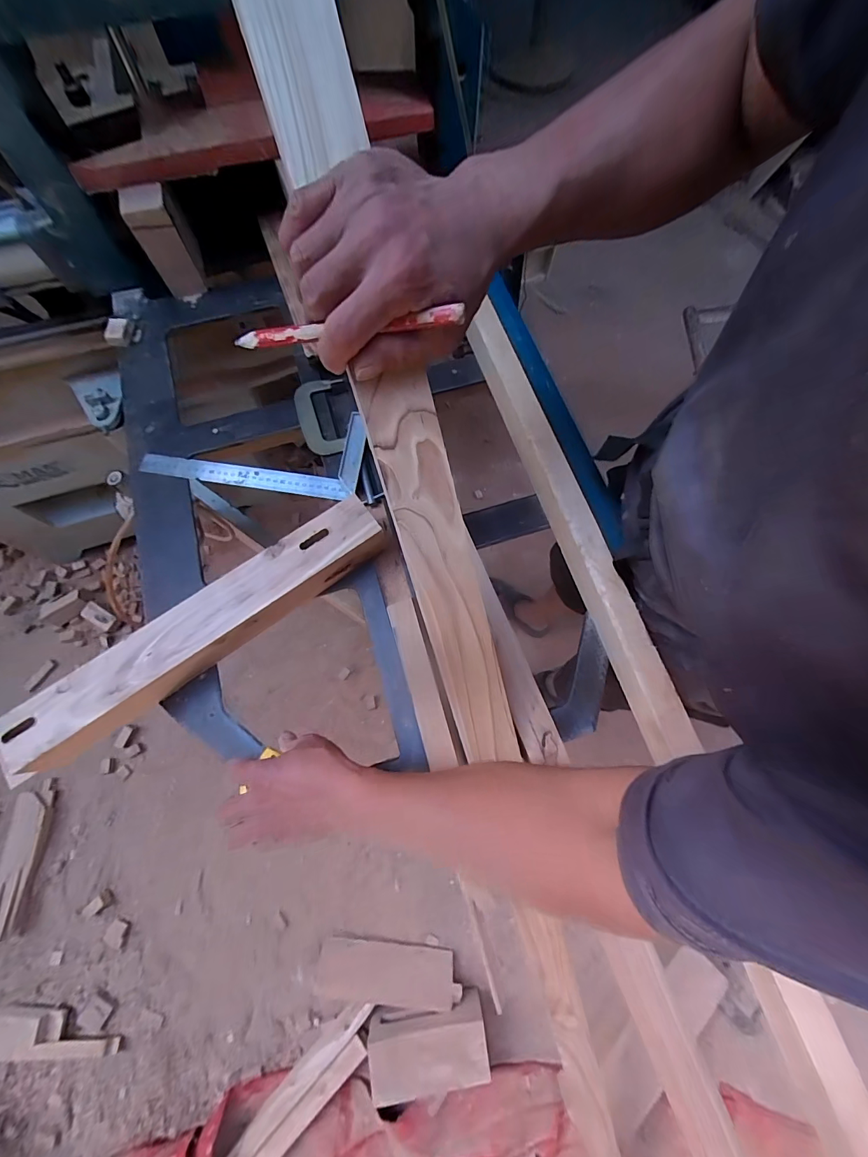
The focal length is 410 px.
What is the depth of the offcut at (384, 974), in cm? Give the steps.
Edges: (316, 965), (454, 983)
True size ≈ 34.2 cm
Size in pixels = √((454 − 316)² + (983 − 965)²) = 139 px
Depth = focal length × true size / size in pixels = 410 × 34.2 / 139 = 100.9 cm
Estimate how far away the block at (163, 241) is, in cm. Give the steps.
Edges: (132, 186), (201, 294)
True size ≈ 18.2 cm
Size in pixels = √((201 − 132)² + (294 − 186)²) = 128 px
Depth = focal length × true size / size in pixels = 410 × 18.2 / 128 = 58.3 cm
